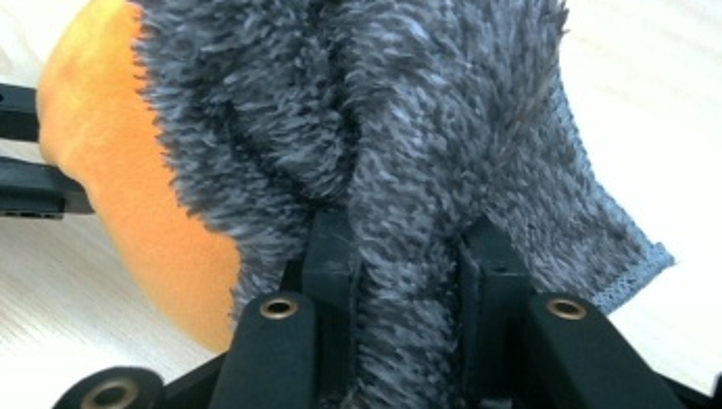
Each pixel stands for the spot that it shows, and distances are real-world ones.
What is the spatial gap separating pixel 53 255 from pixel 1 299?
27 mm

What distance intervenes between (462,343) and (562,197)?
5.0cm

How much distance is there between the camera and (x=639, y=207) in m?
0.227

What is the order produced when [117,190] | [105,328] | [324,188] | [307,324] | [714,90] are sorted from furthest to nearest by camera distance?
[714,90] > [105,328] > [117,190] > [324,188] > [307,324]

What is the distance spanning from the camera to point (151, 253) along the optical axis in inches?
5.30

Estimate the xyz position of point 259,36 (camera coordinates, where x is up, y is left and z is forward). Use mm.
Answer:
(27, 17, 74)

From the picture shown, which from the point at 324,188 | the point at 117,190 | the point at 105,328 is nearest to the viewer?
the point at 324,188

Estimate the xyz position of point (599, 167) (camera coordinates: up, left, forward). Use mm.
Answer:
(19, -124, 235)

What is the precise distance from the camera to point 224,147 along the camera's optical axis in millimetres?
81

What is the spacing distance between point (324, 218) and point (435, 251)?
2.3 centimetres

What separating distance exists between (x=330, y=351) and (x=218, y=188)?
35 millimetres

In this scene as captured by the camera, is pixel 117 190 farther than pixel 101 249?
No

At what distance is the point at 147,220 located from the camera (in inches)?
5.21

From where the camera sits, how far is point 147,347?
7.60 inches

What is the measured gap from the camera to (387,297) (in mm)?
79

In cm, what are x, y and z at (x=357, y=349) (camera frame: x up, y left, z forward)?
(-2.6, 0.1, 8.0)

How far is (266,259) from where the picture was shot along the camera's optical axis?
0.291 ft

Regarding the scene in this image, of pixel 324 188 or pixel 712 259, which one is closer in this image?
pixel 324 188

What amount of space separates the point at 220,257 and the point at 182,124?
0.062 metres

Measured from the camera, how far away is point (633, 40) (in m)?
0.269

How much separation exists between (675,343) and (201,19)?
23.0 centimetres

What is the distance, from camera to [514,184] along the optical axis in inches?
4.23

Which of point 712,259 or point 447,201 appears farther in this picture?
point 712,259
